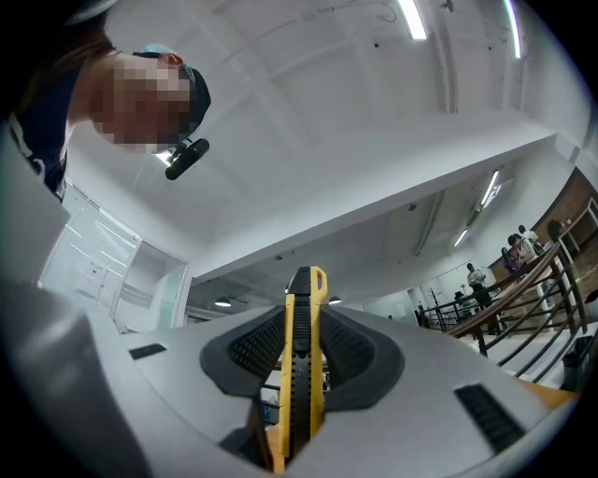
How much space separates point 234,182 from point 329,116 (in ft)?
6.985

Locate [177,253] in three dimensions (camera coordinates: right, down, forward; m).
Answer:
(-2.295, 0.295, 2.127)

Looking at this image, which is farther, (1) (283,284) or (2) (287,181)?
(1) (283,284)

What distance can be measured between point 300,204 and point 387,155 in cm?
128.8

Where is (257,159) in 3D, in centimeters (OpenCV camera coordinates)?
(-78.9, -143.5, 232.8)

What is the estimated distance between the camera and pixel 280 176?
2484 mm

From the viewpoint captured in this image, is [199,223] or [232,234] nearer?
[232,234]

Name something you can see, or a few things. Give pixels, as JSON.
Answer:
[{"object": "knife", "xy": [301, 364]}]

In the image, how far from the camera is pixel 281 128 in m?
1.958

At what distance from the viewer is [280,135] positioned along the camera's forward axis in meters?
2.052

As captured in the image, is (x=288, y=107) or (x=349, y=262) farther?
(x=349, y=262)

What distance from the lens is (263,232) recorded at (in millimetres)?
1823

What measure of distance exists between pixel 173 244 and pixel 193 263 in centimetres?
55.2

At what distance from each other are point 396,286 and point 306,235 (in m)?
6.174

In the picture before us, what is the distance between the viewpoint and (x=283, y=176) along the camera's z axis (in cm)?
242.8

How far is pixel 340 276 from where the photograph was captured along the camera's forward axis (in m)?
6.648

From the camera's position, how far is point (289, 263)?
490.4cm

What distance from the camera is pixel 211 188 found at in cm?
262.7
